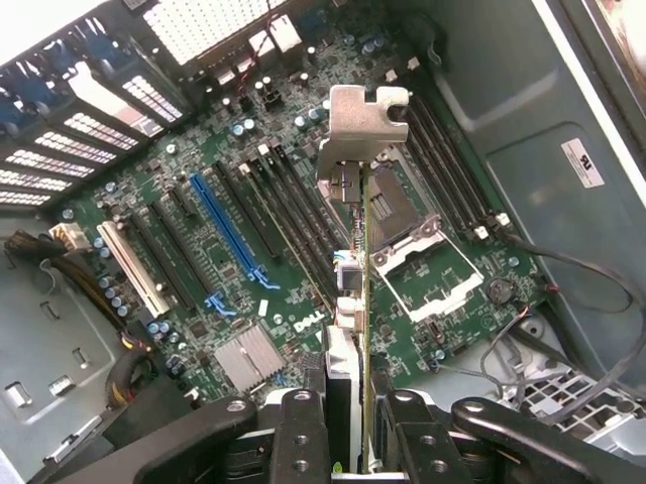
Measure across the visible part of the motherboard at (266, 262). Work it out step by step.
True span ≈ 30.6 cm
Edge pixels: (153, 340), (461, 131)
Apparent span = √((461 − 153)² + (340 − 131)²) = 372 px
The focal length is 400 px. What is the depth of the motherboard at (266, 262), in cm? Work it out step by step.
Depth = focal length × true span ÷ apparent span = 400 × 30.6 ÷ 372 = 32.9 cm
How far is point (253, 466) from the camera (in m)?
0.097
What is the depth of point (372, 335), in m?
0.335
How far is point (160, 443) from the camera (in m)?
0.086
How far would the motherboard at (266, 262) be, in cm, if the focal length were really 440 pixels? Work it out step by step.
Depth = focal length × true span ÷ apparent span = 440 × 30.6 ÷ 372 = 36.2 cm
